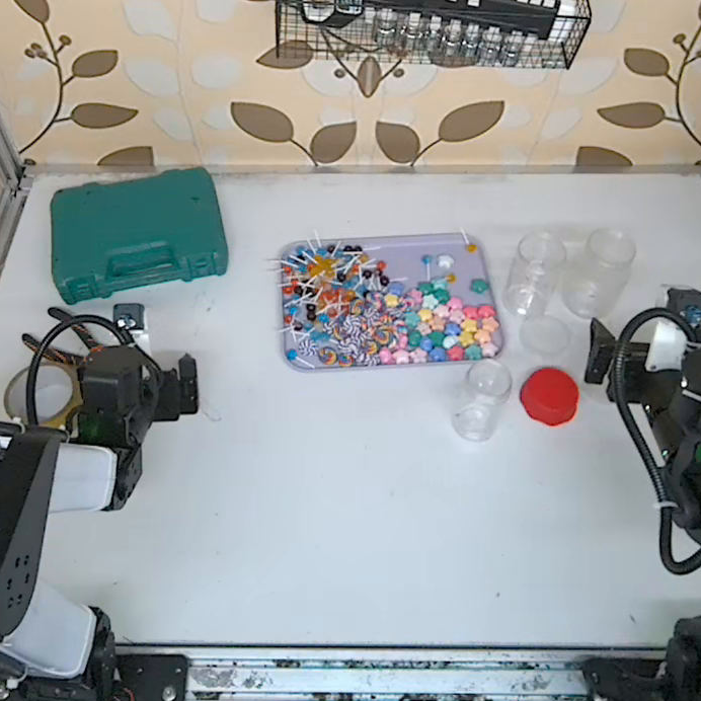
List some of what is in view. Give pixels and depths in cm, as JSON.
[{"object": "clear plastic jar lid", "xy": [541, 336], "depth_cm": 102.8}]
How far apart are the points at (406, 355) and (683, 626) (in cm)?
42.8
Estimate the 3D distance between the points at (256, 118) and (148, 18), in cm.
22.8
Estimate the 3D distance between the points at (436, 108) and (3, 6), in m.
0.646
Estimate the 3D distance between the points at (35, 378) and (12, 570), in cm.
38.7
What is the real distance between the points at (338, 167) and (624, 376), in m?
0.622
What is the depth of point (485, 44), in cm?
89.3
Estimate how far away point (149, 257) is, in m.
1.076
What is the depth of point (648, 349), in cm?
77.6
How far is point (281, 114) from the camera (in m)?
1.182
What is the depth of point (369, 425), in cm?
99.4
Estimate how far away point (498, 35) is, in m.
0.877
